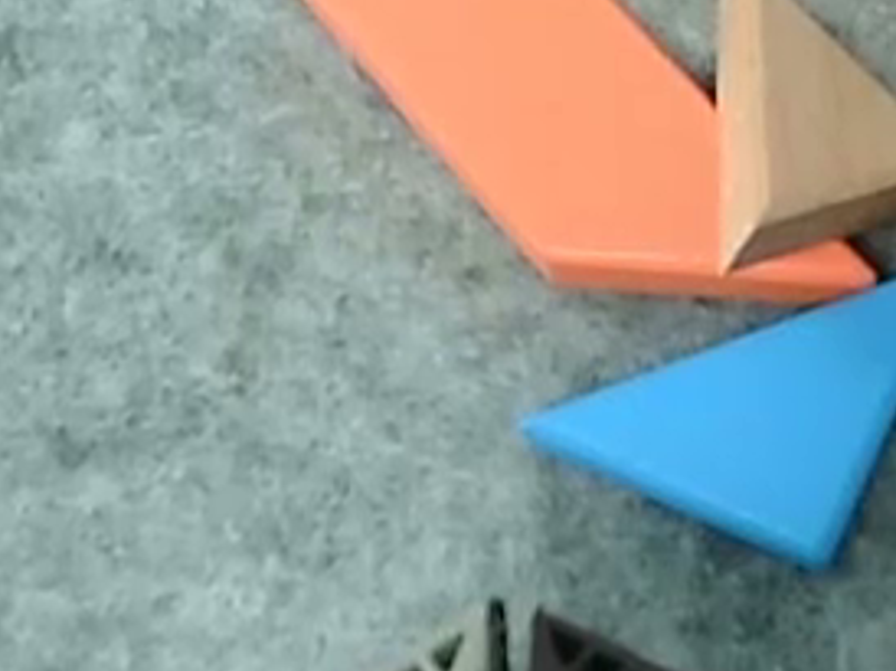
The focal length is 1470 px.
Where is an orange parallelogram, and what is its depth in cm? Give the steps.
Position in the image: (544, 119)
Edges: (489, 215), (663, 47)
Span in the image = √((663 - 489)² + (215 - 47)²) = 242 px
Physical span ≈ 2.6 cm
Distance from the camera = focal length · physical span / span in the image = 1470 · 2.6 / 242 = 15.8 cm
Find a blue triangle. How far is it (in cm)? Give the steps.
Position in the image: (760, 414)
Edges: (735, 338), (822, 568)
Span in the image = √((822 - 735)² + (568 - 338)²) = 246 px
Physical span ≈ 2.5 cm
Distance from the camera = focal length · physical span / span in the image = 1470 · 2.5 / 246 = 14.9 cm
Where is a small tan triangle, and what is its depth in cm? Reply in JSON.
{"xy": [802, 132], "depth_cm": 14.9}
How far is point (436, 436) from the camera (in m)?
0.16
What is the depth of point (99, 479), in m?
0.16
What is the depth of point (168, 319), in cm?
16.7
